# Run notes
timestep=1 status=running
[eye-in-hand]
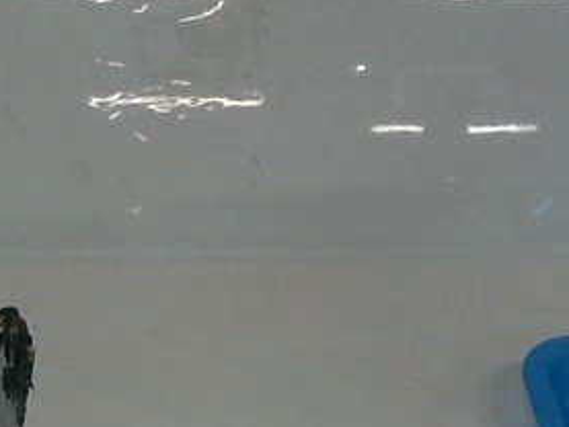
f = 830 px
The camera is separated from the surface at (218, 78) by 597 millimeters.
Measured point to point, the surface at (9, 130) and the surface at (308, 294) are 248 millimeters apart.
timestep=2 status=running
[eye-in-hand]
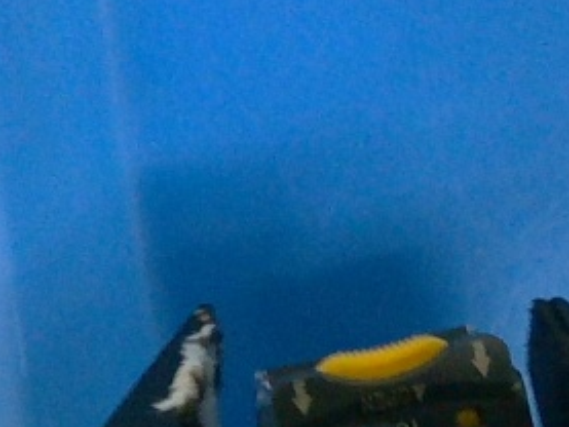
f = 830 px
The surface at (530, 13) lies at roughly 128 millimeters from the camera.
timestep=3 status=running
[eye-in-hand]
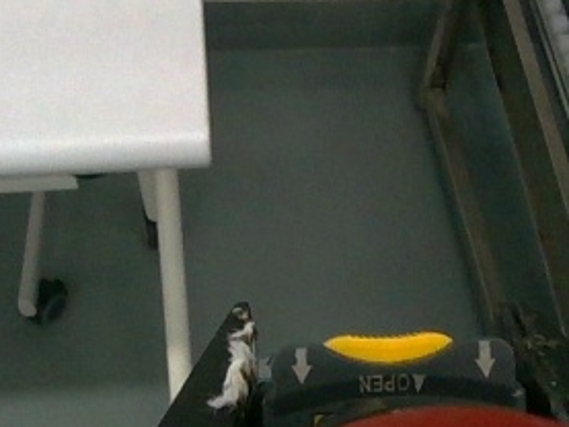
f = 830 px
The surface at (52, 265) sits 1202 millimeters from the camera.
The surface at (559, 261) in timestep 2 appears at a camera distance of 123 millimeters.
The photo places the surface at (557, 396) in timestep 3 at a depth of 81 millimeters.
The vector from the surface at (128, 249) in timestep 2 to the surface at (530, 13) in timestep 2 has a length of 71 millimeters.
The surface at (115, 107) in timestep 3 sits 440 millimeters from the camera.
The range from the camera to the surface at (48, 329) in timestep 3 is 1147 millimeters.
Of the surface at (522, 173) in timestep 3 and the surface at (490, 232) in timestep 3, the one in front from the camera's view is the surface at (522, 173) in timestep 3.
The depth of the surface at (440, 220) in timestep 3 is 1281 millimeters.
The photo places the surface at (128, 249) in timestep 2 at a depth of 117 millimeters.
